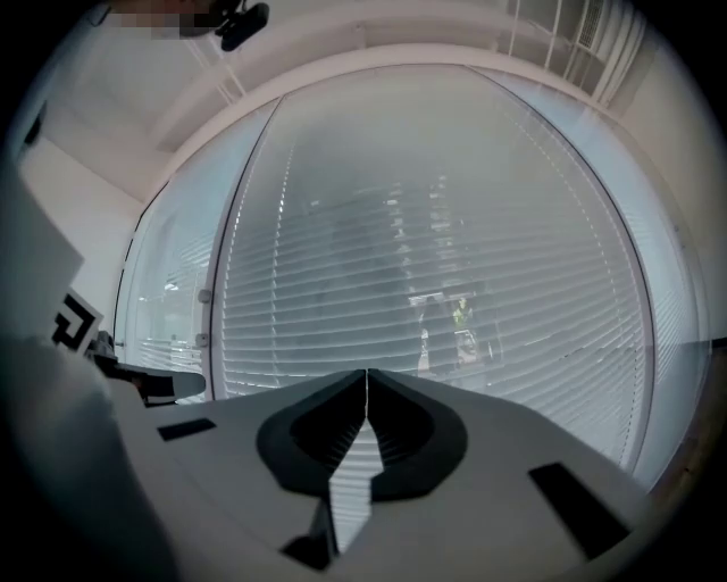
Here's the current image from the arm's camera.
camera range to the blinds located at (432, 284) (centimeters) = 26.3
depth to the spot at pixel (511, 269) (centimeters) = 24.0
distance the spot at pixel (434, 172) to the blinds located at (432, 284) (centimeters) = 24.8
